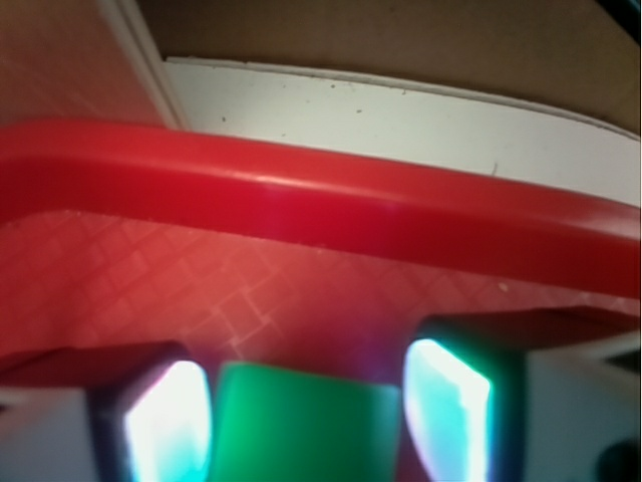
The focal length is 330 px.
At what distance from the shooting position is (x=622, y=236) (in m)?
0.07

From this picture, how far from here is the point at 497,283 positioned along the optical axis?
0.279ft

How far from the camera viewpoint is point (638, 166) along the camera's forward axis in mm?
101

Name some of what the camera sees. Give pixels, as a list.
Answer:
- green block (301,423)

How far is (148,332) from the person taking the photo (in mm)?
80

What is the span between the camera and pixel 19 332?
7.8cm
